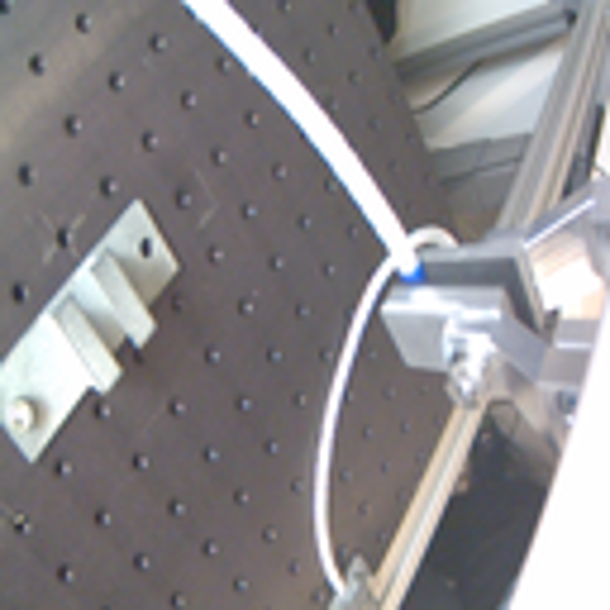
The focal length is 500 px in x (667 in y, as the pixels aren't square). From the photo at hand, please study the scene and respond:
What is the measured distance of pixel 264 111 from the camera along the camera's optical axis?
241mm

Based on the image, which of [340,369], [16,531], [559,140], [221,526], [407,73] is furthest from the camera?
[407,73]

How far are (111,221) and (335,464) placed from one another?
155mm

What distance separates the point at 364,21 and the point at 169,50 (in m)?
0.132

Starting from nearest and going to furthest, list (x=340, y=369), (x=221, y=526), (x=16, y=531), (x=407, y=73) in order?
(x=16, y=531) → (x=221, y=526) → (x=340, y=369) → (x=407, y=73)

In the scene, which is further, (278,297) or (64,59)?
(278,297)

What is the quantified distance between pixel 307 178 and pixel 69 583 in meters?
0.185

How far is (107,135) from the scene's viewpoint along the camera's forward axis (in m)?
0.192

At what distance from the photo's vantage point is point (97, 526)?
19.0cm

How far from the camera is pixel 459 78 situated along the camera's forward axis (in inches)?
40.08

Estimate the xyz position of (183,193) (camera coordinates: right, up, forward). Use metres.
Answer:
(-0.052, 0.037, 0.216)

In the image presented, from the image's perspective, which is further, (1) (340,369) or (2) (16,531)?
(1) (340,369)

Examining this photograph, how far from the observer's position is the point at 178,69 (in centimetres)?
21.2

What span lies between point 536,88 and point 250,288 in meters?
0.907

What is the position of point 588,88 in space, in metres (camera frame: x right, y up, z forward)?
(0.379, 0.213, 0.566)

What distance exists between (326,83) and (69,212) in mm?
149

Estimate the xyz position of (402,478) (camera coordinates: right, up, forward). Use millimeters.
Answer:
(65, -84, 308)

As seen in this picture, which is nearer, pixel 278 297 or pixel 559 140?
pixel 278 297

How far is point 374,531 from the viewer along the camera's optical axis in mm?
292

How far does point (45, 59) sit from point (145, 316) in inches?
3.52

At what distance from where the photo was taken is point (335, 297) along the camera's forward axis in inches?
10.65

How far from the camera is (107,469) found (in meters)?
0.193

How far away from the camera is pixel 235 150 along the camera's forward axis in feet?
0.758
